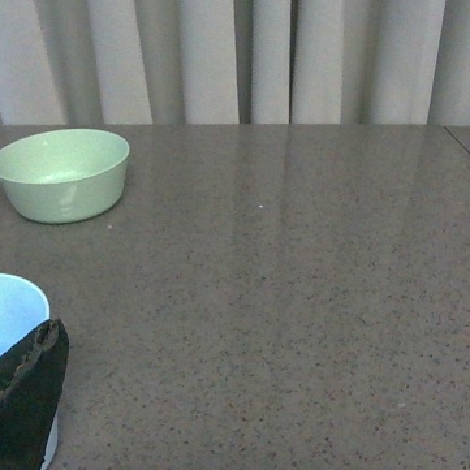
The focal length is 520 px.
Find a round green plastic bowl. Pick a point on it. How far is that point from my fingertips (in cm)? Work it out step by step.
Where the fingertips would meet: pixel (260, 329), depth ≈ 10.0 cm
Round green plastic bowl: pixel (50, 184), depth ≈ 39.5 cm
Forward = object depth − fingertip depth = 39.5 − 10.0 = 29.5 cm
Right of the fingertips ≈ -13.7 cm
Down from the fingertips ≈ -4.5 cm
Total distance = √(forward² + right² + down²) = √(29.5² + (-13.7)² + (-4.5)²) = 32.8 cm
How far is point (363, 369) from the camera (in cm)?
28.9
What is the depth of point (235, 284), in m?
0.358
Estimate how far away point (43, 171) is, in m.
0.491
